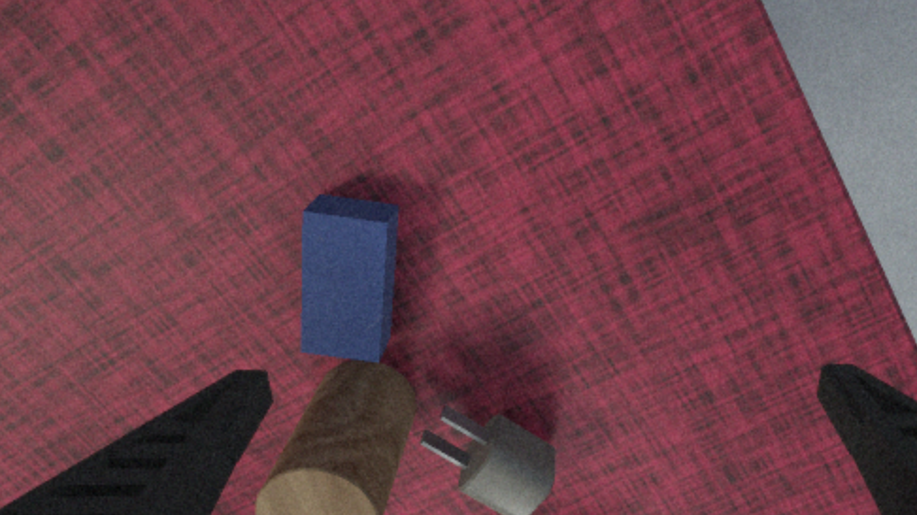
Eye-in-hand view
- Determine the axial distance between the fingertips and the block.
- About 8.9 cm
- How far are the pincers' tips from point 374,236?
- About 10.4 cm
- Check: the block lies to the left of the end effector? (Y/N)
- Y
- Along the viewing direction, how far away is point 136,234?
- About 22.3 cm
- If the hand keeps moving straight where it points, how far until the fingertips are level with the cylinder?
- About 5.5 cm
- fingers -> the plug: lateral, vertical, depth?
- Left by 1.6 cm; down by 9.0 cm; forward by 7.9 cm
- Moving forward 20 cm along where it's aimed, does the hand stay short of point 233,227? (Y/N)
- N
